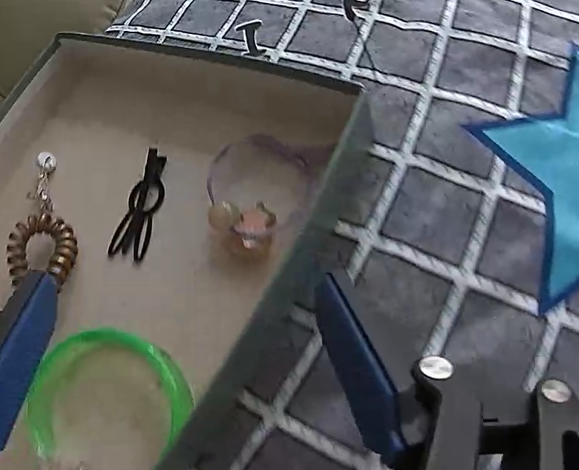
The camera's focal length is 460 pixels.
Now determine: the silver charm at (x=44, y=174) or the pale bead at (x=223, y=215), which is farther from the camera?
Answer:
the silver charm
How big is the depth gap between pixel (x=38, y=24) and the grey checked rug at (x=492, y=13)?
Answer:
229 mm
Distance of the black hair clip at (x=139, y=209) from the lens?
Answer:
210 mm
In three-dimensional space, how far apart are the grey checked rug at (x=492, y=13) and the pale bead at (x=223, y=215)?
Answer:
178 mm
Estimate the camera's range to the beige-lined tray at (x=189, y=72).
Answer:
214 mm
